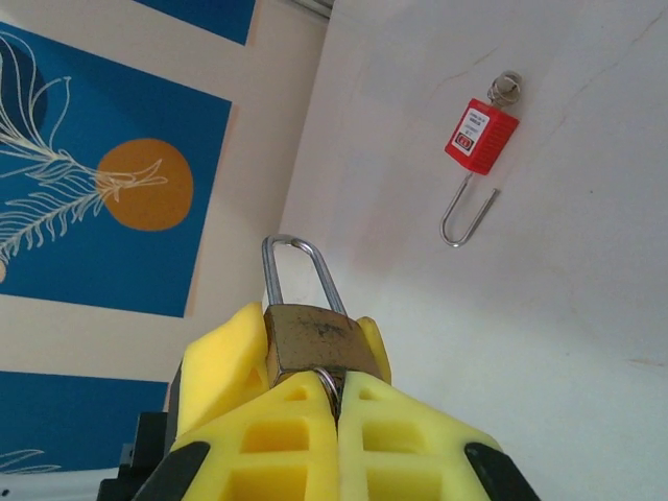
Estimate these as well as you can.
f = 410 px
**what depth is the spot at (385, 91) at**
489 millimetres

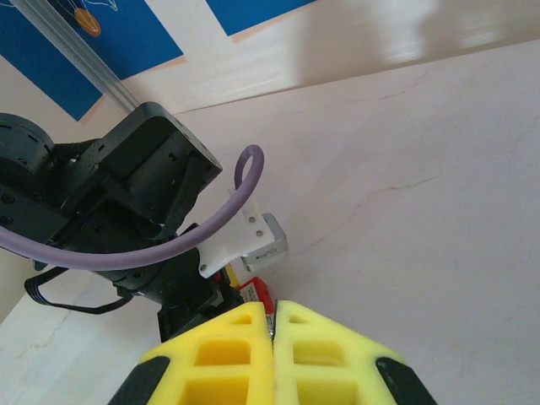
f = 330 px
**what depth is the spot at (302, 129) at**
518 millimetres

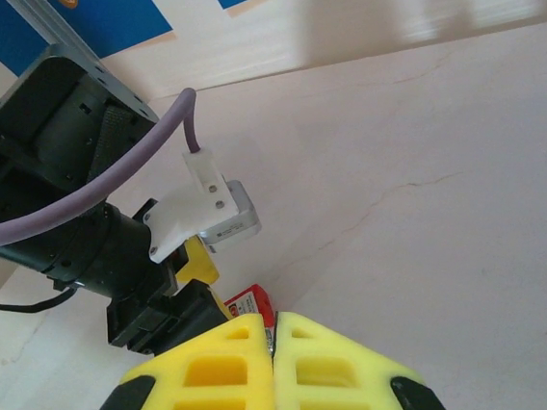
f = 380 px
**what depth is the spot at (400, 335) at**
286 millimetres

